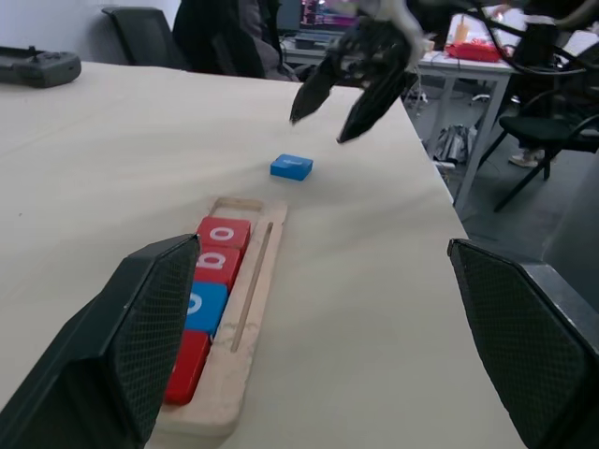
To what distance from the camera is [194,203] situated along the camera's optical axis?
290 mm

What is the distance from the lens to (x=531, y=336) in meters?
0.069

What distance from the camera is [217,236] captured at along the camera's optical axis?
226 mm

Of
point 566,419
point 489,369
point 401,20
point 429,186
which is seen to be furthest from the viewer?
point 429,186

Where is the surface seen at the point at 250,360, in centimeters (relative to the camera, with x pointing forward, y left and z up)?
(15.8, 2.2, -5.7)

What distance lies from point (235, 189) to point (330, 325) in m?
0.162

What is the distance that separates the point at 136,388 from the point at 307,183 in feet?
0.926

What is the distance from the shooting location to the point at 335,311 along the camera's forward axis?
20.7cm

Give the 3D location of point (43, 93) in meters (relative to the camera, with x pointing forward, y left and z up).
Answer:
(0.547, 0.392, 0.205)

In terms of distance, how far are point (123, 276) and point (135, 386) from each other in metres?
0.020

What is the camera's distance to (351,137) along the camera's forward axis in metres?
0.319

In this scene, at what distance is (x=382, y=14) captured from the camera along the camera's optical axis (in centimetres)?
27.7

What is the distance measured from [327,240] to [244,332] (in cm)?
11.2

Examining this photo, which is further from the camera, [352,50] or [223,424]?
[352,50]

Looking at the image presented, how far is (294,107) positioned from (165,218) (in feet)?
0.564

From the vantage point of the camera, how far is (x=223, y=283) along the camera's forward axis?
0.623 ft

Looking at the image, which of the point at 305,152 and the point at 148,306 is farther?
the point at 305,152

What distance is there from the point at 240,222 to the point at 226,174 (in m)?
0.113

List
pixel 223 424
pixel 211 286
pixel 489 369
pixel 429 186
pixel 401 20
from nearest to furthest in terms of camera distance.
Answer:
pixel 489 369
pixel 223 424
pixel 211 286
pixel 401 20
pixel 429 186

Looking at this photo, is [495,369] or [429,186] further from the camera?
[429,186]

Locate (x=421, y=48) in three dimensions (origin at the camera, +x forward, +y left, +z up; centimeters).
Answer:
(27.7, -9.1, 13.7)

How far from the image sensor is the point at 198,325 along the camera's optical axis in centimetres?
16.5

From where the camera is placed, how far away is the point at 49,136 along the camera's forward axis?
0.390m
